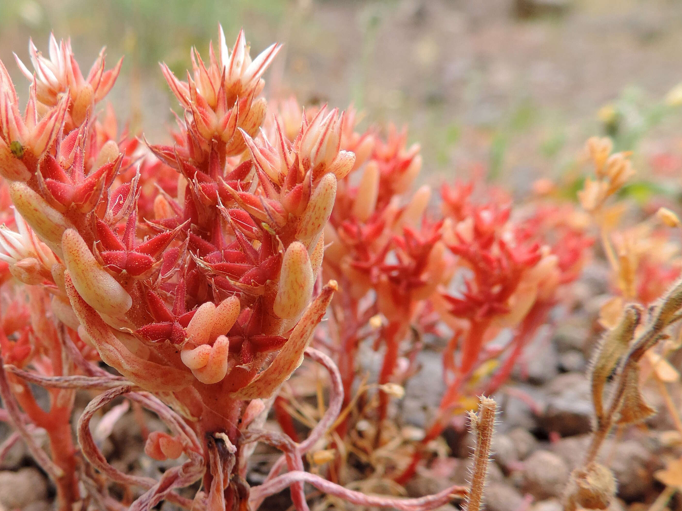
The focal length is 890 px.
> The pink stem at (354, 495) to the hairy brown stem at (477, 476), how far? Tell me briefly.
I'd say 15 millimeters.
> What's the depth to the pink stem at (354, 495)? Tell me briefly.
Its depth is about 97 millimeters.
